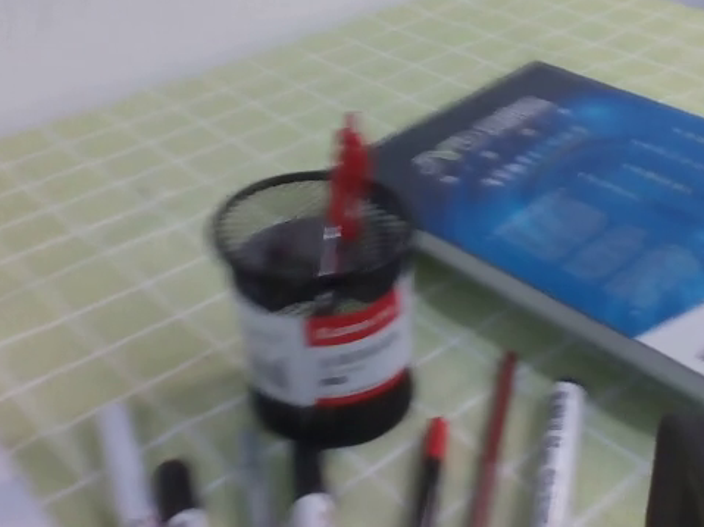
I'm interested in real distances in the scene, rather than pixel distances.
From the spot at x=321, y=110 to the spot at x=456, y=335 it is 28.1 centimetres.
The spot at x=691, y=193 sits 50.5 centimetres from the camera.
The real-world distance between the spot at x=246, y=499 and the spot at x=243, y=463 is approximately 1.9 centimetres.
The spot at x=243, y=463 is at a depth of 40.3 centimetres.
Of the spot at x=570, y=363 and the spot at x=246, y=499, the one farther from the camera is the spot at x=570, y=363.
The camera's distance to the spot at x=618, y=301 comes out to 43.4 centimetres.
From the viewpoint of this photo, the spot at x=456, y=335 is 47.2 centimetres away.
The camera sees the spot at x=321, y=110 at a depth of 69.2 centimetres.
